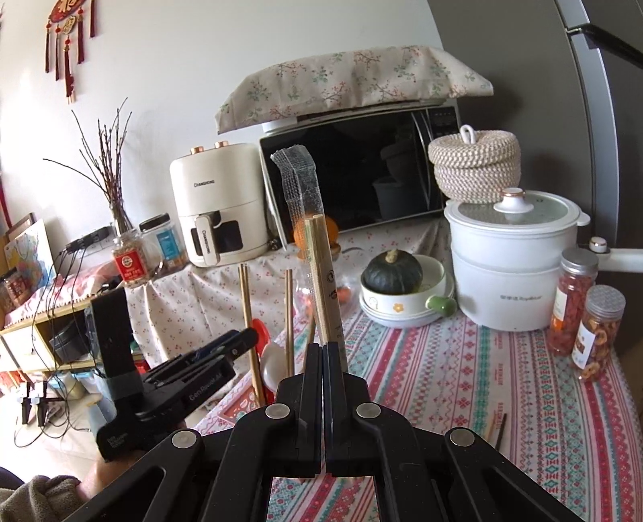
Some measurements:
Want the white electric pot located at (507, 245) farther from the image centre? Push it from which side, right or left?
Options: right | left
left
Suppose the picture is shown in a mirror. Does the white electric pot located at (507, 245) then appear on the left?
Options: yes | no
yes
